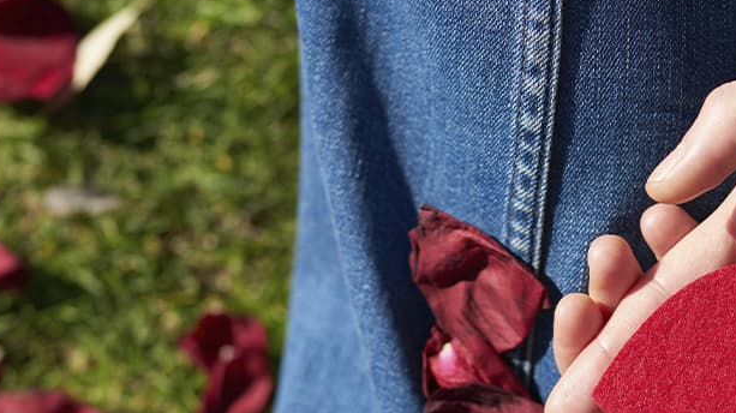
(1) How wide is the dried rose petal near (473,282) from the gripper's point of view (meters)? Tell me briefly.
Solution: Something like 0.027 meters.
